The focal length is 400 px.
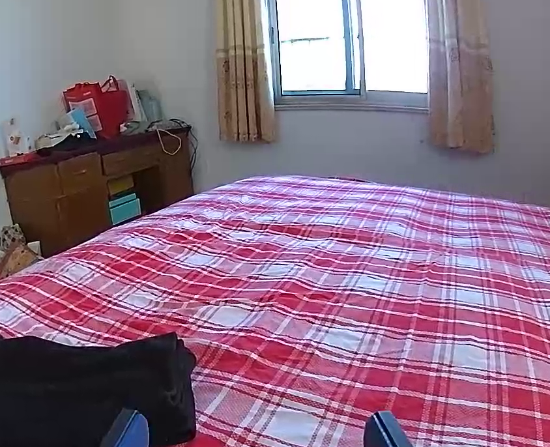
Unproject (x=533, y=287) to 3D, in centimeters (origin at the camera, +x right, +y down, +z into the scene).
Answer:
(45.3, 8.6, 59.3)

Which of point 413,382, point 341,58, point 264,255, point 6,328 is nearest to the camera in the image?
point 413,382

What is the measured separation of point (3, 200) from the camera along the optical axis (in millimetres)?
1954

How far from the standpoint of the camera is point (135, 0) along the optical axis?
2572 millimetres

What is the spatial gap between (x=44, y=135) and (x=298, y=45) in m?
1.595

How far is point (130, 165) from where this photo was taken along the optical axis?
220.4cm

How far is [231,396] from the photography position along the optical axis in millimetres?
374

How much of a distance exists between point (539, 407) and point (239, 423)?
12.39 inches

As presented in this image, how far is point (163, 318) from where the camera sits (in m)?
0.533

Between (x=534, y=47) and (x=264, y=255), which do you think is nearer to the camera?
(x=264, y=255)

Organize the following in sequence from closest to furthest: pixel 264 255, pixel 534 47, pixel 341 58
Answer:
pixel 264 255 < pixel 534 47 < pixel 341 58

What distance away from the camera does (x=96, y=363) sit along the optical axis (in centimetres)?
36.6

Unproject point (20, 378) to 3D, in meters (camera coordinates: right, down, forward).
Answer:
(-0.270, 0.151, 0.339)

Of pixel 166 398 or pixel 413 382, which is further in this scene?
pixel 413 382

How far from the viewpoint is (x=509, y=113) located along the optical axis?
5.975ft

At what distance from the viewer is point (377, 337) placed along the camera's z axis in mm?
473

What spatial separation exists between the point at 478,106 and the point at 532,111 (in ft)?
1.052

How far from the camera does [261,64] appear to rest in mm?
2296

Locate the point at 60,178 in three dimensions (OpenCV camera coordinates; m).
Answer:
(-1.032, -0.262, 1.764)

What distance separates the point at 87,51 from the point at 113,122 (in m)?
0.619

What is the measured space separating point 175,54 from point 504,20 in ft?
6.763

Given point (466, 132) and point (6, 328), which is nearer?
point (6, 328)

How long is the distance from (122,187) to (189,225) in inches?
62.22
